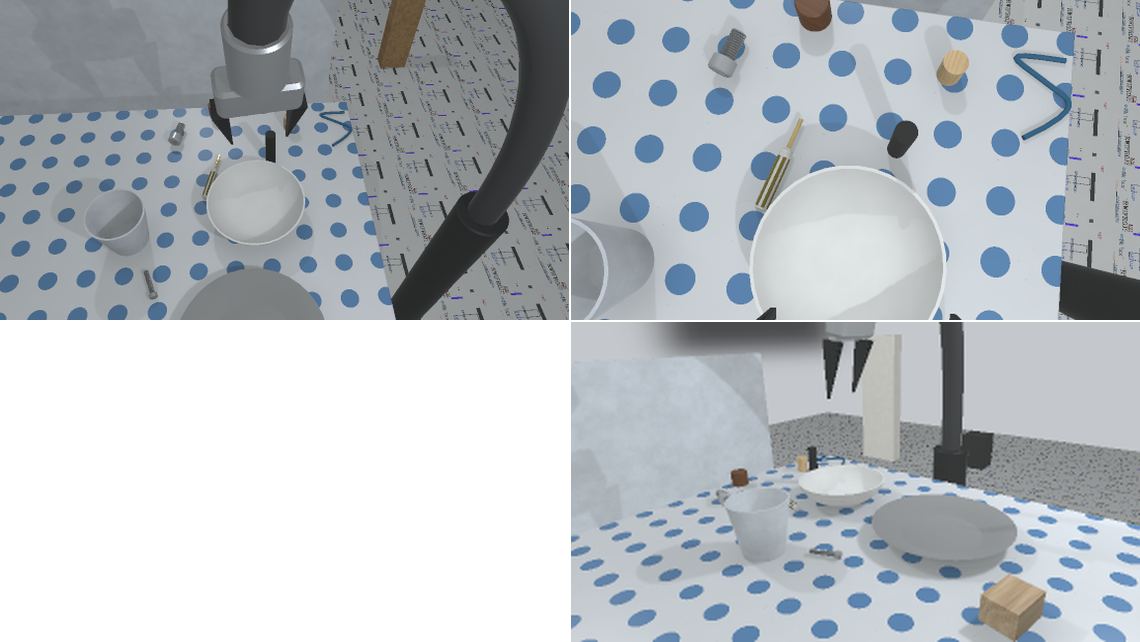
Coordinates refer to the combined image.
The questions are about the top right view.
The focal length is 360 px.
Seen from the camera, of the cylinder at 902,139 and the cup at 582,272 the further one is the cup.
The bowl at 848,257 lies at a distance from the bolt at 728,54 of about 23.4 centimetres.
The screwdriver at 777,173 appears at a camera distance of 35.5 centimetres.
